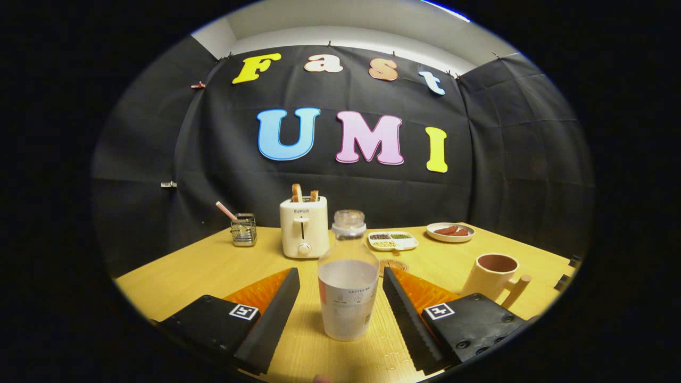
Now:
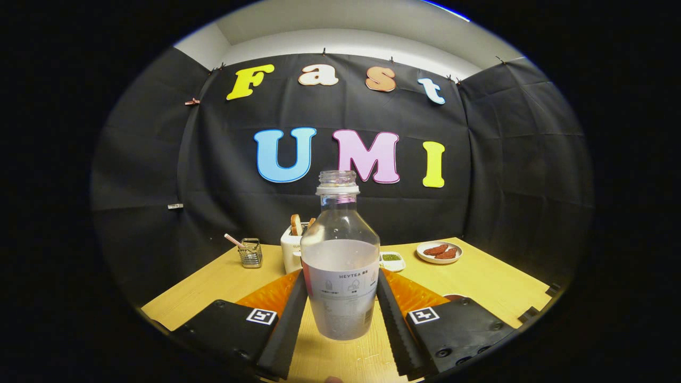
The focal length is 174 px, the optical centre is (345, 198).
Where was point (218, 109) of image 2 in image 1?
[224, 91]
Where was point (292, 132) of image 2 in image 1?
[296, 111]
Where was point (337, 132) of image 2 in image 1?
[340, 113]
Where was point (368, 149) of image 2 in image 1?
[372, 130]
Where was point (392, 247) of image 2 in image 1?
[400, 228]
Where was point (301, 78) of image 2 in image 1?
[307, 66]
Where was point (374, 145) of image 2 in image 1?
[377, 127]
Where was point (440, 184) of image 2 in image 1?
[444, 169]
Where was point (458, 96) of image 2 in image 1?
[458, 89]
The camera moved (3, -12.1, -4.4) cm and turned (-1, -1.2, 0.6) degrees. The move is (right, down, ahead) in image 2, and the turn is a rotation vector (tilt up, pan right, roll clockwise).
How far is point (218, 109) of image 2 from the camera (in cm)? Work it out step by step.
In image 1: (224, 91)
Lens distortion: too large to triangulate
Estimated depth ≈ 66.2 cm
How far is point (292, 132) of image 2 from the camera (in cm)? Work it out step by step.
In image 1: (296, 111)
Lens distortion: too large to triangulate
Estimated depth ≈ 76.0 cm
